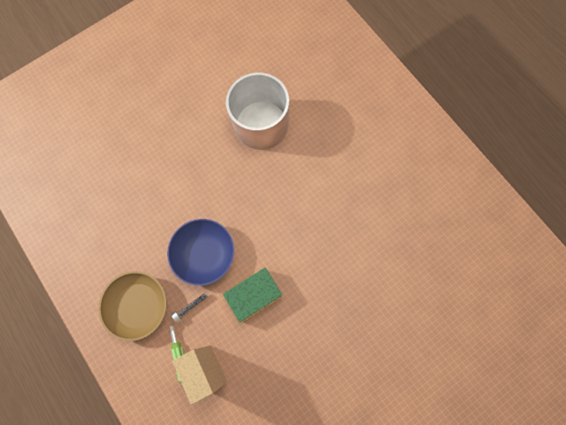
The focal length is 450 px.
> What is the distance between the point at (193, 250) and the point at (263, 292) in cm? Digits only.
17
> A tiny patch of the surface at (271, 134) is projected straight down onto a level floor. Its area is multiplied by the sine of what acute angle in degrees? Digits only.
1
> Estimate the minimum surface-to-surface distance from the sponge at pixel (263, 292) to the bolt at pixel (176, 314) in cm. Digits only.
3
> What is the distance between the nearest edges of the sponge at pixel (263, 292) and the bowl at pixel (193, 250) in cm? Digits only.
3
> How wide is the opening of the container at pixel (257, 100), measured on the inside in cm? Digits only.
11
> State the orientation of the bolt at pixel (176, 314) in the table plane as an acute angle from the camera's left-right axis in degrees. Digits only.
37
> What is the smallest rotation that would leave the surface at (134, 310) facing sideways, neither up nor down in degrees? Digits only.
90
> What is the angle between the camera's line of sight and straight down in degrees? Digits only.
14
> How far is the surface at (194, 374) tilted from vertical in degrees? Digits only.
90
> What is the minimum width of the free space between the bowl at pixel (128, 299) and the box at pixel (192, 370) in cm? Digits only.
8
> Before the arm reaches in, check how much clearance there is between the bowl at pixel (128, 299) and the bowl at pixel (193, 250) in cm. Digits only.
3
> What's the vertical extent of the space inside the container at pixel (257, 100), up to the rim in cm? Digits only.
10
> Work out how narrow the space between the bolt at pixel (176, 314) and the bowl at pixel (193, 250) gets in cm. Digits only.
2
